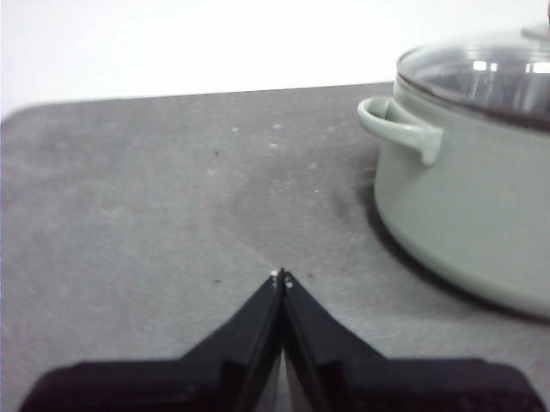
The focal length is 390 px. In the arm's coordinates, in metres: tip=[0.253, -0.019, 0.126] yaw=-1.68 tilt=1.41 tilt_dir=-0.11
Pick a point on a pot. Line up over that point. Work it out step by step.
Pot: pixel (468, 207)
Going straight down, the gripper lands: below the picture
Error right in the picture: about 0.116 m
Error up in the picture: about 0.108 m
Picture right, in the arm's axes = (cos(yaw), sin(yaw)) = (cos(-1.68), sin(-1.68)) = (-0.109, -0.994)
Picture up, in the arm's axes = (-sin(yaw), cos(yaw)) = (0.994, -0.109)
Move = error right * picture right + error up * picture up = 0.116 * (-0.109, -0.994) + 0.108 * (0.994, -0.109) = (0.095, -0.127) m
Target = tip + move = (0.253, -0.019) + (0.095, -0.127) = (0.348, -0.146) m
Distance to move = sqrt(0.095^2 + (-0.127)^2) = 0.159 m
Already lined up (within 0.02 m)? 0.159 >= 0.02, so no
